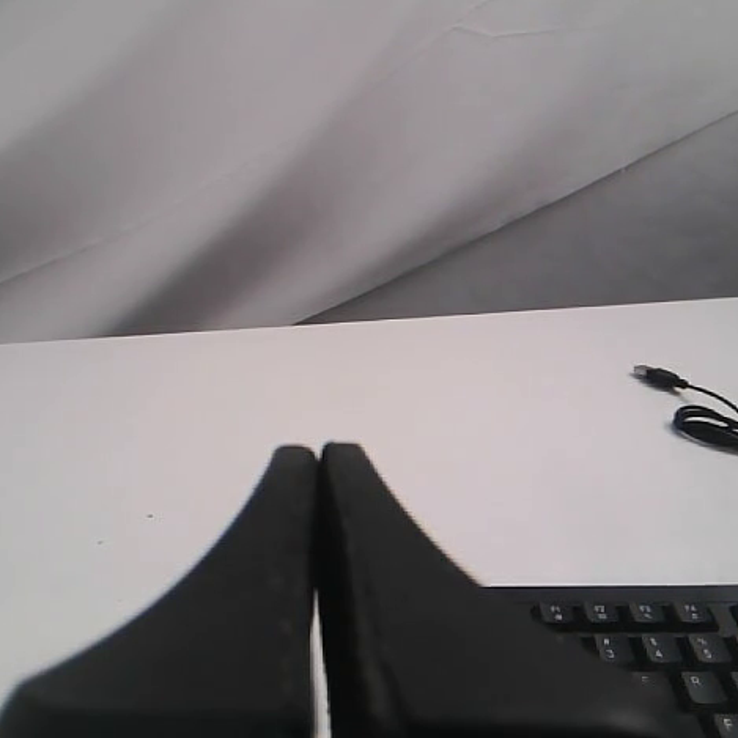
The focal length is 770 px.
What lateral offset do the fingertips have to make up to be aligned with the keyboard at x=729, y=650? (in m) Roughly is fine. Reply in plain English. Best guess: 0.17 metres right.
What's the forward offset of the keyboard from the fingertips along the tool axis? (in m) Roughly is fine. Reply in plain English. Something like 0.15 metres.
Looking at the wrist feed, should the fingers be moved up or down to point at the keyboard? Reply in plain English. Down, in its own frame.
